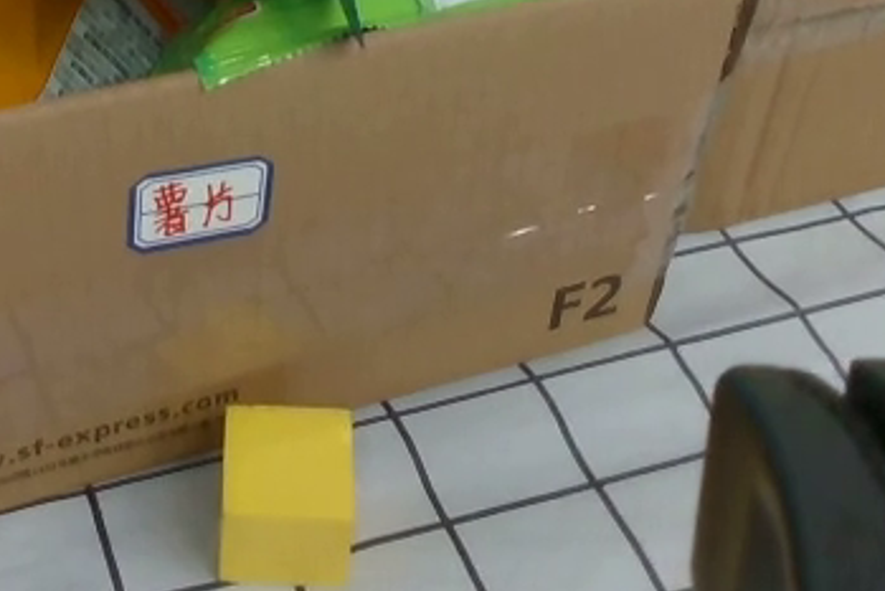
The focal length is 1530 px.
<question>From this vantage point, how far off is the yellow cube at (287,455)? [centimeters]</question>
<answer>42.0 centimeters</answer>
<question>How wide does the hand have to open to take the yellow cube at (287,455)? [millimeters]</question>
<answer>35 millimeters</answer>
